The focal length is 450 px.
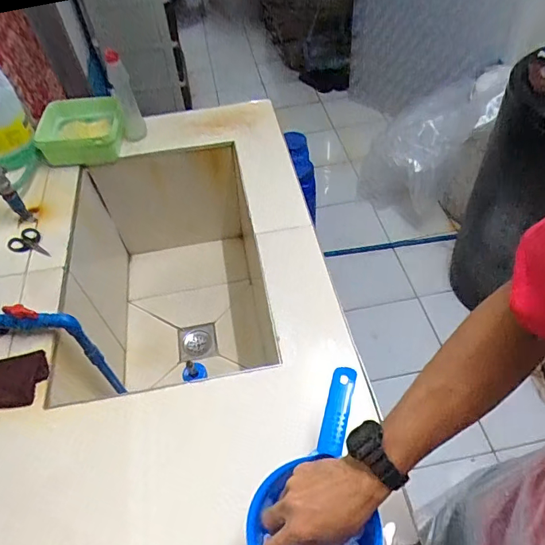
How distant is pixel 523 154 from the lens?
1.253 meters

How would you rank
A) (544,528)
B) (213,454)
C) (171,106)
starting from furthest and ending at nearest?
1. (171,106)
2. (213,454)
3. (544,528)

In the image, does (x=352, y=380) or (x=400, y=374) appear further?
(x=400, y=374)

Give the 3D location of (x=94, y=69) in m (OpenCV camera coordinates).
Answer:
(-0.928, -1.060, 2.359)

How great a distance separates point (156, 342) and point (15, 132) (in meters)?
0.632

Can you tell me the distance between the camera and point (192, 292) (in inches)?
53.00

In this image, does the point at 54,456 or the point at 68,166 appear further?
the point at 68,166

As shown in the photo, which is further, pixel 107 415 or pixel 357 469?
pixel 107 415

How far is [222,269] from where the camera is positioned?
1.379m

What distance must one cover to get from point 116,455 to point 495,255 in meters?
1.419

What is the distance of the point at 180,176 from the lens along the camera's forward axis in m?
1.250

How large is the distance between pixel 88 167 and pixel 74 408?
0.687m

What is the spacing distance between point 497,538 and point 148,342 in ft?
3.237

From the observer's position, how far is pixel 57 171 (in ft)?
3.659

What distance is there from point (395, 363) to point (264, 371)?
3.186ft

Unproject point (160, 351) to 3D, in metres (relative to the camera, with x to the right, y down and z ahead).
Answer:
(-0.309, 0.220, 1.252)

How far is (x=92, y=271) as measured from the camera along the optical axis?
1304 millimetres

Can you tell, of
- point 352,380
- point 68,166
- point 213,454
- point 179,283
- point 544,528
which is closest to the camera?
point 544,528

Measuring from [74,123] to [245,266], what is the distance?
0.610 metres

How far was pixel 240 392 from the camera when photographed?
744 mm

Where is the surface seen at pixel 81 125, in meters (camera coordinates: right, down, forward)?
(-0.515, -0.396, 1.219)

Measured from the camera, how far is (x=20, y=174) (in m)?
1.107

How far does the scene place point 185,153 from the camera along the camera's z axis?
3.831ft
